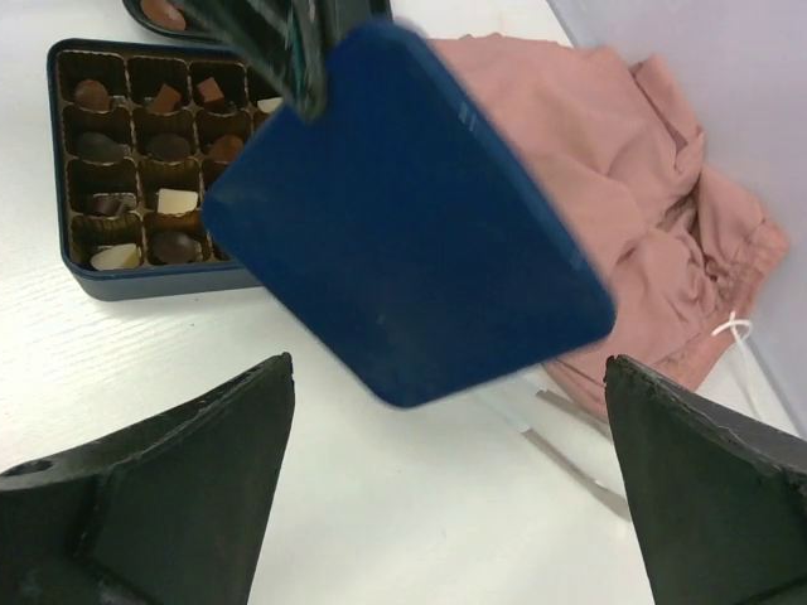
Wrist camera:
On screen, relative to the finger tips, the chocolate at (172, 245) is higher.
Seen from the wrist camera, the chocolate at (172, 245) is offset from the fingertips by 21.2 centimeters left.
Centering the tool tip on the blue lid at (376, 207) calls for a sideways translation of 3.7 centimeters left.
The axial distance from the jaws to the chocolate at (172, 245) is 21.2 centimeters.
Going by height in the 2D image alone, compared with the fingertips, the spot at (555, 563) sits lower.
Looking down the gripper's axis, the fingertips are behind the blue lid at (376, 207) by 12.5 centimeters.
